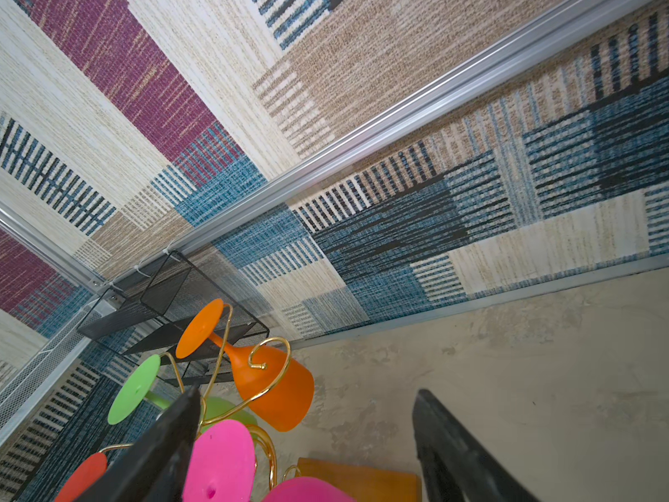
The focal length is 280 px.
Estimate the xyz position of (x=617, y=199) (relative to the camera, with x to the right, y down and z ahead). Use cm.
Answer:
(39.6, -6.9, 44.3)

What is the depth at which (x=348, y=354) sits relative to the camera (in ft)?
2.078

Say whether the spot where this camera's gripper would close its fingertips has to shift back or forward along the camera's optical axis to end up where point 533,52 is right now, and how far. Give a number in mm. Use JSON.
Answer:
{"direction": "forward", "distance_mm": 183}

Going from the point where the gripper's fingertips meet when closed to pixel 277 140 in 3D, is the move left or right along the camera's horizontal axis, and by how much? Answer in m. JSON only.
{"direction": "left", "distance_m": 0.082}

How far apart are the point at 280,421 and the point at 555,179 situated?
49.2cm

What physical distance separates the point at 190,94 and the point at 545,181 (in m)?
0.536

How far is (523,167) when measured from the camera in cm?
43.3

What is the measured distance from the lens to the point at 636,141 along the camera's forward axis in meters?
0.396

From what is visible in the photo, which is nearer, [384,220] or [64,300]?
[384,220]

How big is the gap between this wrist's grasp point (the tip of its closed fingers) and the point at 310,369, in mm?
606

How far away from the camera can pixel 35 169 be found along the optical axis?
1.690ft

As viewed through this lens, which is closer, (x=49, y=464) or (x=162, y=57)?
(x=162, y=57)

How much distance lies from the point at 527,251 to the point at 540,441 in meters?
0.267

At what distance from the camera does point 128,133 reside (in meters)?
0.446

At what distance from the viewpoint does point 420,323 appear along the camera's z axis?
1.949 ft

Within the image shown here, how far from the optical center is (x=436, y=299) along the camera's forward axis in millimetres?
613

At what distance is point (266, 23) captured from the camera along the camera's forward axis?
34.0cm

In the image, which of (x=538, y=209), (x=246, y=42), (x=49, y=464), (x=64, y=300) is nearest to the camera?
(x=246, y=42)

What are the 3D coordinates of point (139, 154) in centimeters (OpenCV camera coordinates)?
(-35.4, -16.2, 47.2)

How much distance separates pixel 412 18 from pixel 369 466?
1.926 ft

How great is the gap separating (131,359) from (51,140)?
0.583 meters

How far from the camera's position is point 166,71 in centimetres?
38.1

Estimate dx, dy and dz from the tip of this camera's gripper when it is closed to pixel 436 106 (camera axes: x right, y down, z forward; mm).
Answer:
(118, -196, 222)

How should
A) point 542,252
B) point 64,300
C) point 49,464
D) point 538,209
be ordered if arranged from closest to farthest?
point 538,209 < point 542,252 < point 49,464 < point 64,300

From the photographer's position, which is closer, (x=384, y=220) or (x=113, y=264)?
(x=384, y=220)

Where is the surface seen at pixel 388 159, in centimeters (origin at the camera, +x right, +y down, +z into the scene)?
(8.0, -13.3, 44.5)

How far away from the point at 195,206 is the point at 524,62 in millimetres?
530
